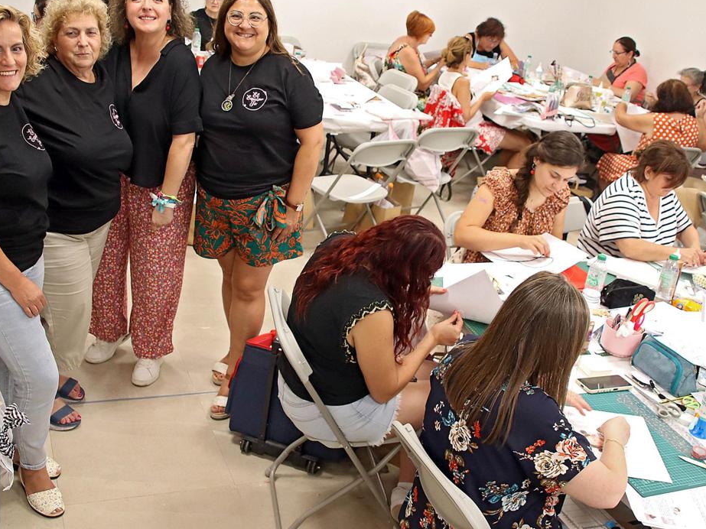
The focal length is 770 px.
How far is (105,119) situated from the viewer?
270 centimetres

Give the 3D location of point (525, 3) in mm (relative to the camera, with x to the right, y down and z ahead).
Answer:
(1986, -3002, 8788)

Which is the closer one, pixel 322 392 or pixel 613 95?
pixel 322 392

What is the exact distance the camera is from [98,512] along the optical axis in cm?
272

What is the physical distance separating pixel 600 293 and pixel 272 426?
1436 mm

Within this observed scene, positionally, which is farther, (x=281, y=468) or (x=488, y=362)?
(x=281, y=468)

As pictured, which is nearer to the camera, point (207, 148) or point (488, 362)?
point (488, 362)

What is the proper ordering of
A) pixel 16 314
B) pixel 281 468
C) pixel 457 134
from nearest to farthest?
pixel 16 314
pixel 281 468
pixel 457 134

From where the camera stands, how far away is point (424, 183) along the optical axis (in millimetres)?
5239

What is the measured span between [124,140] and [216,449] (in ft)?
4.12

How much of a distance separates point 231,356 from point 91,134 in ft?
4.12

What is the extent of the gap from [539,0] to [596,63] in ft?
3.21

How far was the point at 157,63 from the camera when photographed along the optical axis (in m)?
2.88

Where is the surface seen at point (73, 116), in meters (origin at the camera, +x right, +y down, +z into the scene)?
(-0.92, -0.49, 2.59)

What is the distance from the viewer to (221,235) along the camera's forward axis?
3.24 metres

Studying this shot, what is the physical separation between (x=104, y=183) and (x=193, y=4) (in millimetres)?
5198

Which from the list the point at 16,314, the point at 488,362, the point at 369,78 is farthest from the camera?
the point at 369,78

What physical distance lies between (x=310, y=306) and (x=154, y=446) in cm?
109

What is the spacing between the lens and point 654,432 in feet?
7.86

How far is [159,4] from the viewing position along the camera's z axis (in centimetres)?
281

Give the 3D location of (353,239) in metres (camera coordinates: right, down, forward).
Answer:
(0.00, -0.08, 2.42)

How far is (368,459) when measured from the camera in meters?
3.10

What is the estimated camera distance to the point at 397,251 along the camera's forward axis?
2.28 meters
